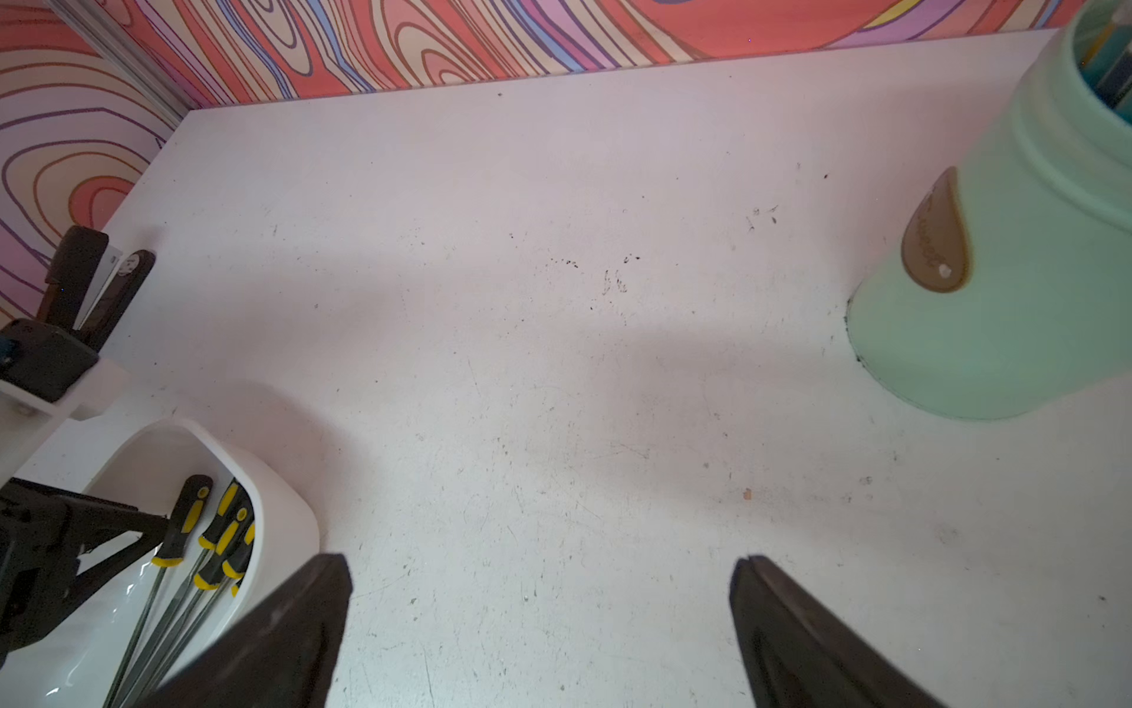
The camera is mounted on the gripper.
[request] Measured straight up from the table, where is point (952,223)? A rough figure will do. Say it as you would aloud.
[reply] eleven centimetres
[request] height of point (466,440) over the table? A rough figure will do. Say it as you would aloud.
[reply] zero centimetres
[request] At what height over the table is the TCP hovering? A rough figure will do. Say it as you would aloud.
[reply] sixteen centimetres
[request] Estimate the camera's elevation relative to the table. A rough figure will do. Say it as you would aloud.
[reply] twenty-seven centimetres
